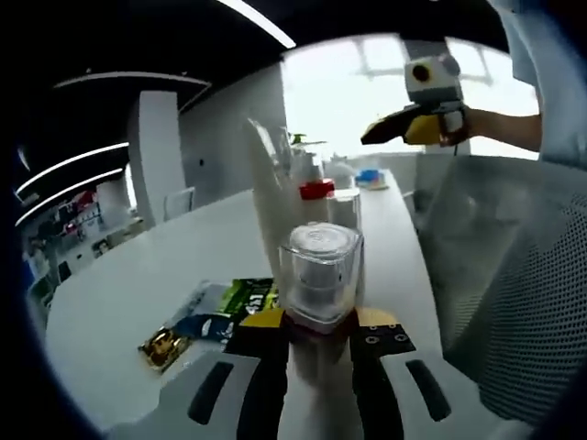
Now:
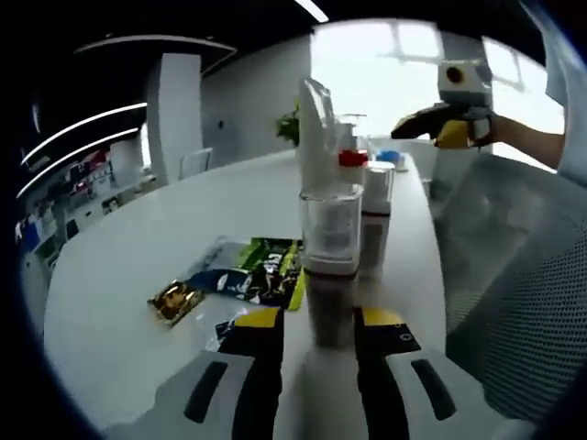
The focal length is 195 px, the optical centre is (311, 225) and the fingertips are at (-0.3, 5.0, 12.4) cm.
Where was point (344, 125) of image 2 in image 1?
[304, 156]
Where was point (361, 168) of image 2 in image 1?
[326, 199]
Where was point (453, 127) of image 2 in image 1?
[422, 122]
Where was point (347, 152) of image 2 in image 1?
[310, 184]
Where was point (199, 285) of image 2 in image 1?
[185, 331]
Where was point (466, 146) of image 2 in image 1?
[439, 142]
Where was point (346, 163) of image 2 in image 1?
[308, 196]
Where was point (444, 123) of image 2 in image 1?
[412, 119]
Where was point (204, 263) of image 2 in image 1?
[188, 309]
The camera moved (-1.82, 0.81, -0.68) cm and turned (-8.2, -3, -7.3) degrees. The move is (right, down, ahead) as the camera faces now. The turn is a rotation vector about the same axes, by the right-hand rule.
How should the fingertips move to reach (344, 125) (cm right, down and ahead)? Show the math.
Match in image 1: (304, 156)
Lens distortion: too large to triangulate
Estimated depth ≈ 15.1 cm
Right of the camera ≈ 2.8 cm
Down from the camera ≈ -8.7 cm
From the fingertips = (right, down, depth) − fingertips = (2.8, -8.7, 15.1) − (-0.3, 5.0, 12.4) = (3.1, -13.7, 2.7) cm
Would the fingertips close on that exact spot? no
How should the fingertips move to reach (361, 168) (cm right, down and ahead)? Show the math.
Match in image 1: (326, 199)
Lens distortion: too large to triangulate
Estimated depth ≈ 16.0 cm
Right of the camera ≈ 4.3 cm
Down from the camera ≈ -5.0 cm
From the fingertips = (right, down, depth) − fingertips = (4.3, -5.0, 16.0) − (-0.3, 5.0, 12.4) = (4.6, -10.0, 3.6) cm
Would the fingertips close on that exact spot? no
